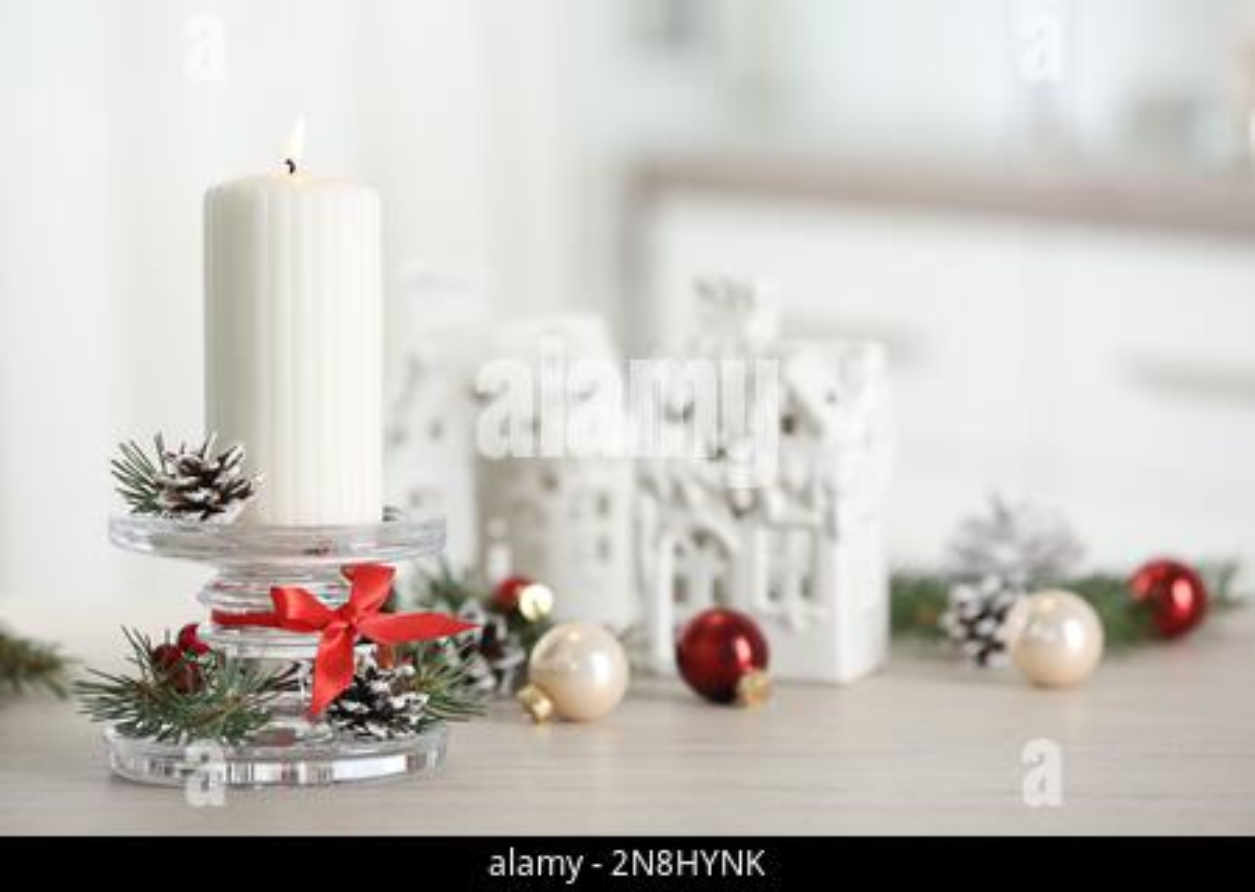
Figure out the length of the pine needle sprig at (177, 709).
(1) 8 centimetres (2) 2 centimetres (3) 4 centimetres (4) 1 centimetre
1
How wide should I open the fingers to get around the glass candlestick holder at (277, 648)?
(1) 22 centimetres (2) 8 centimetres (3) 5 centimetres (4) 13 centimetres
4
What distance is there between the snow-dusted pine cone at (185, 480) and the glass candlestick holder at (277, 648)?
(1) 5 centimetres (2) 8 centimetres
2
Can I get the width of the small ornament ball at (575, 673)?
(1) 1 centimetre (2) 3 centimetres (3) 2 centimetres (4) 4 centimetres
4
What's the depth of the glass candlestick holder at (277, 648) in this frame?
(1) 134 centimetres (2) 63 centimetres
1
